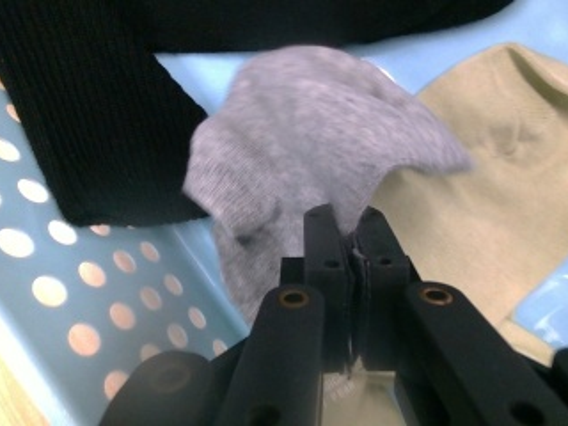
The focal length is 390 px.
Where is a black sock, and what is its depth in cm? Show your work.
Location: (109, 116)
Endpoints: (27, 134), (163, 68)
Apparent span = √((163 − 27)² + (134 − 68)²) = 151 px
Physical span ≈ 5.3 cm
Depth = focal length × physical span / apparent span = 390 × 5.3 / 151 = 13.7 cm
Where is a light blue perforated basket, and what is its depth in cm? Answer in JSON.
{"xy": [102, 295], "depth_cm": 11.0}
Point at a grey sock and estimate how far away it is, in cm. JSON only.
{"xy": [318, 126], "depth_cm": 10.5}
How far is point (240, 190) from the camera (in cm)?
11.8
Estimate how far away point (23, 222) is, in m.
0.103
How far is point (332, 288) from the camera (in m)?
0.079
